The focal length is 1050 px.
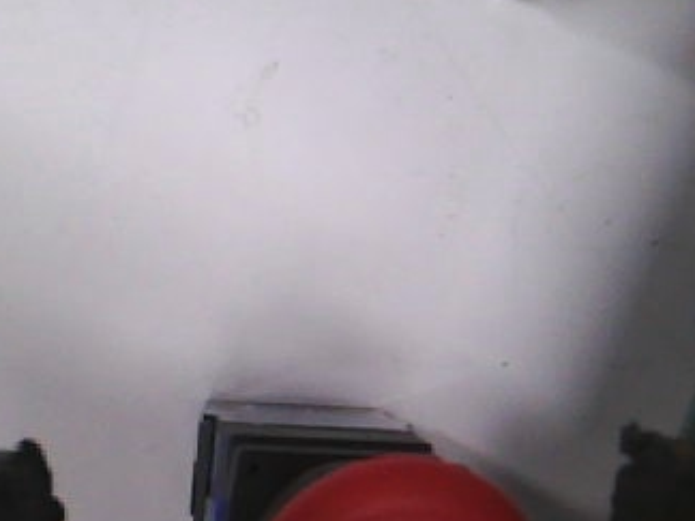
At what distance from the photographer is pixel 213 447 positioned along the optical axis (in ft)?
0.561

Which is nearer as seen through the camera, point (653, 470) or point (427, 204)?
point (653, 470)

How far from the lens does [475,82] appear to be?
203 mm

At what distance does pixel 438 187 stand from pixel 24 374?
0.083 m

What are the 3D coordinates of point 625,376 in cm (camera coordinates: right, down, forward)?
(5.5, 2.3, 20.9)

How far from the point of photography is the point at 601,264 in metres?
0.208

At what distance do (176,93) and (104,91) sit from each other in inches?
0.50

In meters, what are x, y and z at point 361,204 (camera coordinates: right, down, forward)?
(0.003, -0.010, 0.197)

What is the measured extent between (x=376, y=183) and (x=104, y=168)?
0.164 feet

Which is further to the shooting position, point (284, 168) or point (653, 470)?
point (284, 168)

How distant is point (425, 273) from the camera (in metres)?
0.200

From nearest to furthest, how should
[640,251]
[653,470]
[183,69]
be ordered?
[653,470] < [183,69] < [640,251]

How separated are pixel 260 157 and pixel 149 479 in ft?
0.202

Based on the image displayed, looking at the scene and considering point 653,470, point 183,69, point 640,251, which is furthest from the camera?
point 640,251

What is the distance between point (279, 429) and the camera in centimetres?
16.6

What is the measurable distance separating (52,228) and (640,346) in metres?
0.115

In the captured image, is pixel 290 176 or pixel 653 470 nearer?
pixel 653 470

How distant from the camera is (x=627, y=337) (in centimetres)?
20.9

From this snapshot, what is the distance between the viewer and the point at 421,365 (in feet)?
0.656

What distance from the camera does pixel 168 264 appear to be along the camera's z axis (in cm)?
18.9

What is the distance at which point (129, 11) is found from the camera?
0.188 m

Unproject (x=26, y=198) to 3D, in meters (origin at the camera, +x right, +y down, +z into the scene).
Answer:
(-0.056, -0.011, 0.183)

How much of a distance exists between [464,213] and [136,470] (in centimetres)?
7.8
